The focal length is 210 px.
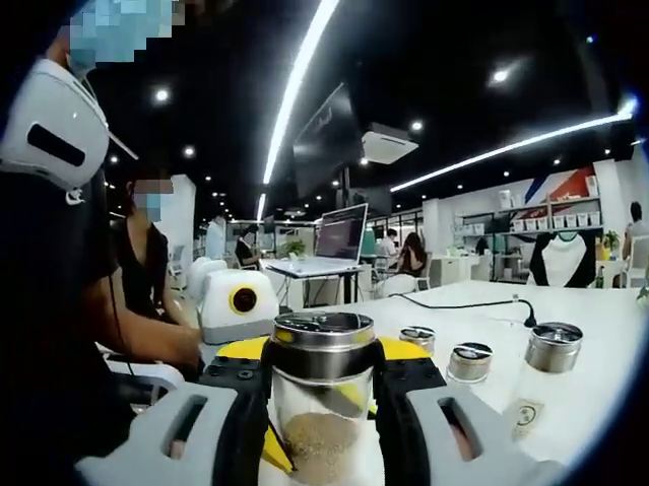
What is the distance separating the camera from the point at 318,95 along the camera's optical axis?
2329 millimetres

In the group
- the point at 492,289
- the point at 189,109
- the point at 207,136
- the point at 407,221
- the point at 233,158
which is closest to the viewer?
the point at 492,289

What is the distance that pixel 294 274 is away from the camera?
2.241 ft

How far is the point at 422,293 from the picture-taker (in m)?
0.792

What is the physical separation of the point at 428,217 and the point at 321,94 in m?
4.203

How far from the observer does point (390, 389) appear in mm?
60

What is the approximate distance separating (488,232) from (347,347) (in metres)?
4.118

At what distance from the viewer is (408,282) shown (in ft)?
7.282

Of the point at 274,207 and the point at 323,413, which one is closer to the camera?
the point at 323,413

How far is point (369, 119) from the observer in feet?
9.244

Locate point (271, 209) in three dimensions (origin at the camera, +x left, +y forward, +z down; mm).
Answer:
(1494, 5910, -950)

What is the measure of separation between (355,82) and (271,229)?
335.8cm

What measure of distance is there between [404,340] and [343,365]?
164 millimetres

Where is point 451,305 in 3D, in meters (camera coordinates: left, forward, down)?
(-0.410, 0.585, 0.203)

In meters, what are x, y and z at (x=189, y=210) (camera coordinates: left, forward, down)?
(3.394, 4.594, -0.820)

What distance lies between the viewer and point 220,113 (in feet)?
8.059

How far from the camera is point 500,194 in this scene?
3761 millimetres

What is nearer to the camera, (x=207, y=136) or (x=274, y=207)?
(x=207, y=136)

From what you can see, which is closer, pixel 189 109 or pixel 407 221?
pixel 189 109

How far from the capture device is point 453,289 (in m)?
0.824

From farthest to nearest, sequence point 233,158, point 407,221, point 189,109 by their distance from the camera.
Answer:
point 407,221
point 233,158
point 189,109

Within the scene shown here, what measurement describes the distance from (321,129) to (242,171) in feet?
14.360

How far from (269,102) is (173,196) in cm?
314.8
